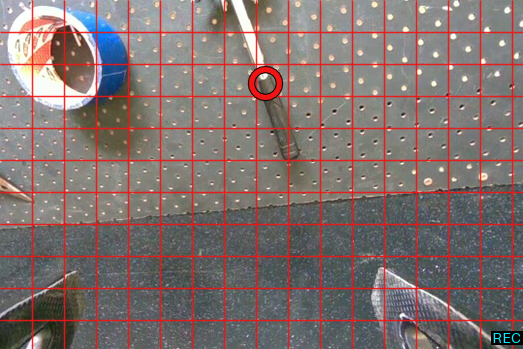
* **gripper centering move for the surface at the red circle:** right by 0.031 meters, up by 0.008 meters
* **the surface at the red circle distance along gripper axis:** 0.244 meters
